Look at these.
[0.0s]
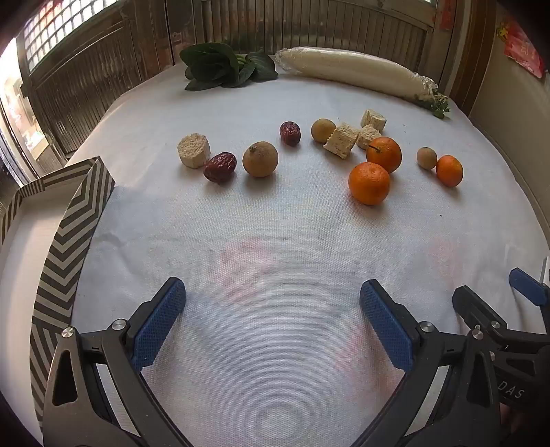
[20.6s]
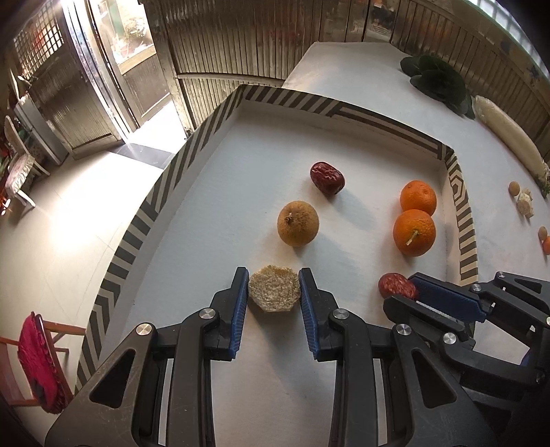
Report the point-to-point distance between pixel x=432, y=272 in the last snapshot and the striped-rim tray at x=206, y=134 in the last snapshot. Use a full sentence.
The 3D distance between pixel x=432, y=272 in the last snapshot and the striped-rim tray at x=206, y=134 in the last snapshot comes to 20.9 cm.
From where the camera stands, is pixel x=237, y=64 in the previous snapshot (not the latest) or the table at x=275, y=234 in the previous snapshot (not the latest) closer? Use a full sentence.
Depth-wise, of pixel x=237, y=64 in the previous snapshot (not the latest) and the table at x=275, y=234 in the previous snapshot (not the latest), the nearer is the table at x=275, y=234 in the previous snapshot (not the latest).
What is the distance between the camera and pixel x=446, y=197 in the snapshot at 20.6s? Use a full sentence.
The distance between the lens and pixel x=446, y=197 in the snapshot at 20.6s is 14.9 cm.
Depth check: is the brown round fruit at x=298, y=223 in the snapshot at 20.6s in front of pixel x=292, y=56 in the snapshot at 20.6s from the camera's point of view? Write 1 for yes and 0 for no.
1
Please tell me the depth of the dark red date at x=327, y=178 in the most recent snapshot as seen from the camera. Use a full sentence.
The photo places the dark red date at x=327, y=178 in the most recent snapshot at a depth of 14.3 cm.
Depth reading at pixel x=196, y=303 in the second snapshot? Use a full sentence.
Pixel x=196, y=303 in the second snapshot appears at a camera distance of 12.1 cm.
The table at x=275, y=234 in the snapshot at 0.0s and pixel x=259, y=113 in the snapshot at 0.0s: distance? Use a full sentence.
Between the table at x=275, y=234 in the snapshot at 0.0s and pixel x=259, y=113 in the snapshot at 0.0s, the distance is 16.4 cm.
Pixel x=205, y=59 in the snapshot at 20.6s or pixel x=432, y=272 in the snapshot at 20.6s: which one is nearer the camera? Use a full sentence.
In the comparison between pixel x=205, y=59 in the snapshot at 20.6s and pixel x=432, y=272 in the snapshot at 20.6s, the closer to the camera is pixel x=432, y=272 in the snapshot at 20.6s.
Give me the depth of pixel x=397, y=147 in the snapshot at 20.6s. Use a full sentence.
Pixel x=397, y=147 in the snapshot at 20.6s sits 17.0 cm from the camera.
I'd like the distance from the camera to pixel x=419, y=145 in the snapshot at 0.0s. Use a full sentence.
Relative to the camera, pixel x=419, y=145 in the snapshot at 0.0s sits at a depth of 20.0 cm.
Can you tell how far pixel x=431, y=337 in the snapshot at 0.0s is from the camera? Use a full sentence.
The range from the camera to pixel x=431, y=337 in the snapshot at 0.0s is 5.5 cm.
